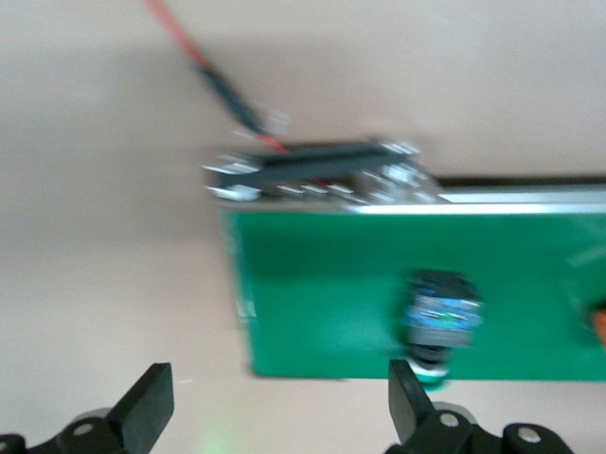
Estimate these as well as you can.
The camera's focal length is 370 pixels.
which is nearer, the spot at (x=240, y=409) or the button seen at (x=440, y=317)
button seen at (x=440, y=317)
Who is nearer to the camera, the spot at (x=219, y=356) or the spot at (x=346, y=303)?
spot at (x=346, y=303)
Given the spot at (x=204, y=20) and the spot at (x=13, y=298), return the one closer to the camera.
spot at (x=204, y=20)
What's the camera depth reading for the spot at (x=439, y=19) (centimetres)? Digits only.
21.9
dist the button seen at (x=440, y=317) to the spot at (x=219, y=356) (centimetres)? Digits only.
24.5
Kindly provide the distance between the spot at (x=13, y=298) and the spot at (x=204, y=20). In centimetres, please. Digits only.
32.3
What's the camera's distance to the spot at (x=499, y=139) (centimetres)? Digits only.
25.5
